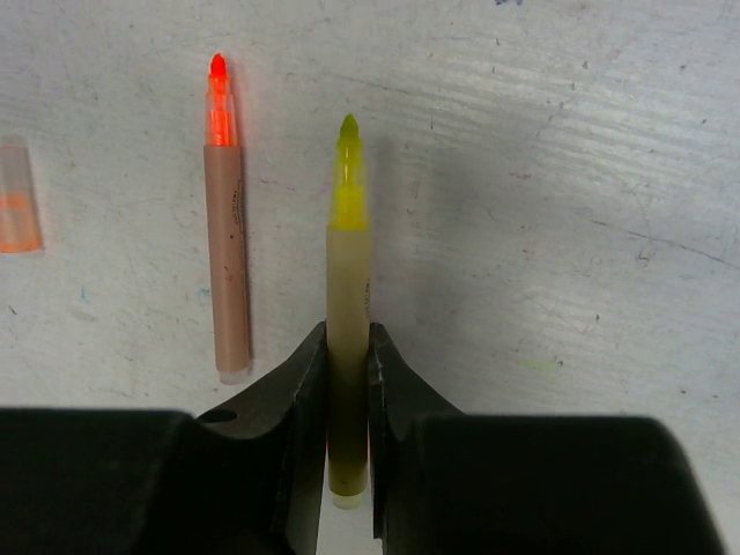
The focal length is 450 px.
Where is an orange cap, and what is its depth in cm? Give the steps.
Pixel: (19, 220)
Edge pixels: (20, 142), (20, 251)
Size in pixels = 251 - 142 = 109 px
Actual size ~ 4.0 cm
Distance from the camera = focal length * actual size / size in pixels = 450 * 4.0 / 109 = 16.5 cm
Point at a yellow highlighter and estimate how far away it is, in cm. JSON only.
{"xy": [348, 230], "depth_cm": 11.0}
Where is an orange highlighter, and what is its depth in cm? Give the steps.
Pixel: (222, 153)
Edge pixels: (218, 53), (233, 384)
Size in pixels = sqrt((233 - 218)**2 + (384 - 53)**2) = 331 px
Actual size ~ 11.1 cm
Distance from the camera = focal length * actual size / size in pixels = 450 * 11.1 / 331 = 15.1 cm
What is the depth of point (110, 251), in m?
0.168
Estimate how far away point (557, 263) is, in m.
0.131
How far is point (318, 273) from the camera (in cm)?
15.0
